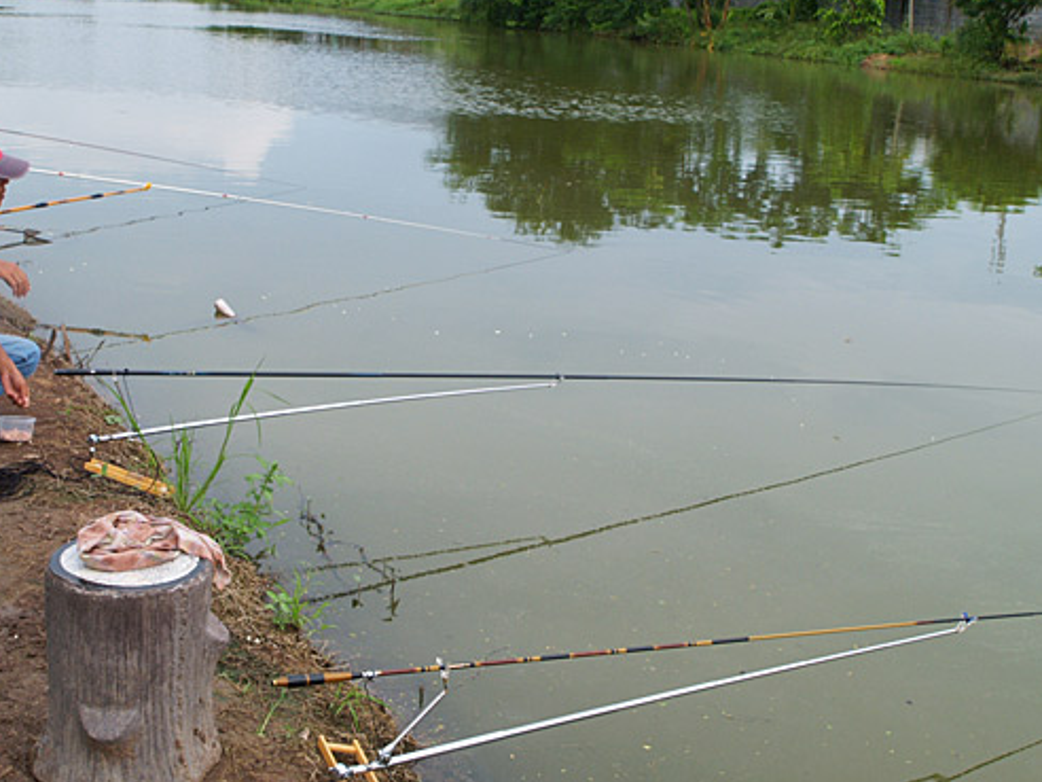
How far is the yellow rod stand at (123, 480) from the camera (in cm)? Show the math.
Endpoints: (83, 462), (173, 493)
True size ≈ 30.9 cm
Size in the image = √((173 − 83)² + (493 − 462)²) = 95 px
Focal length ≈ 1310 px
Distance = focal length × true size ÷ size in the image = 1310 × 30.9 ÷ 95 = 426.1 cm
